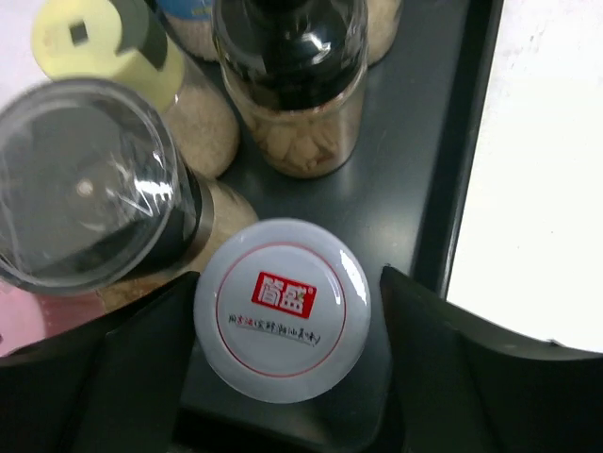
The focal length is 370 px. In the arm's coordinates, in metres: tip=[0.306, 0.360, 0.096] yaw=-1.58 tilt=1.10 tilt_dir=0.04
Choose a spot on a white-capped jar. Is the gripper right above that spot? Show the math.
White-capped jar: pixel (281, 330)
Where the gripper would land: (290, 277)
Gap right in the picture ≈ -0.001 m
Gap up in the picture ≈ -0.019 m
Picture right, in the arm's axes = (cos(yaw), sin(yaw)) = (cos(-1.58), sin(-1.58)) = (-0.009, -1.000)
Picture up, in the arm's axes = (-sin(yaw), cos(yaw)) = (1.000, -0.009)
Move = gap right · picture right + gap up · picture up = -0.001 · (-0.009, -1.000) + (-0.019) · (1.000, -0.009) = (-0.019, 0.001) m
Target = tip + move = (0.306, 0.360) + (-0.019, 0.001) = (0.287, 0.361) m
Distance to move = √((-0.019)² + 0.001²) = 0.019 m
Lined up (within 0.02 m)? 0.019 < 0.02, so yes
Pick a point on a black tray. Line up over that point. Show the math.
Black tray: pixel (456, 170)
Where the gripper would land: (290, 277)
Gap right in the picture ≈ 0.089 m
Gap up in the picture ≈ 0.067 m
Picture right, in the arm's axes = (cos(yaw), sin(yaw)) = (cos(-1.58), sin(-1.58)) = (-0.009, -1.000)
Picture up, in the arm's axes = (-sin(yaw), cos(yaw)) = (1.000, -0.009)
Move = gap right · picture right + gap up · picture up = 0.089 · (-0.009, -1.000) + 0.067 · (1.000, -0.009) = (0.066, -0.090) m
Target = tip + move = (0.306, 0.360) + (0.066, -0.090) = (0.372, 0.270) m
Distance to move = √(0.066² + (-0.090)²) = 0.112 m
Already lined up (within 0.02 m)? 0.112 ≥ 0.02, so no
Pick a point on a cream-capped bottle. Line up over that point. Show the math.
Cream-capped bottle: pixel (94, 38)
Where the gripper would land: (290, 277)
Gap right in the picture ≈ -0.068 m
Gap up in the picture ≈ 0.086 m
Picture right, in the arm's axes = (cos(yaw), sin(yaw)) = (cos(-1.58), sin(-1.58)) = (-0.009, -1.000)
Picture up, in the arm's axes = (-sin(yaw), cos(yaw)) = (1.000, -0.009)
Move = gap right · picture right + gap up · picture up = -0.068 · (-0.009, -1.000) + 0.086 · (1.000, -0.009) = (0.087, 0.067) m
Target = tip + move = (0.306, 0.360) + (0.087, 0.067) = (0.393, 0.427) m
Distance to move = √(0.087² + 0.067²) = 0.110 m
Already lined up (within 0.02 m)? 0.110 ≥ 0.02, so no
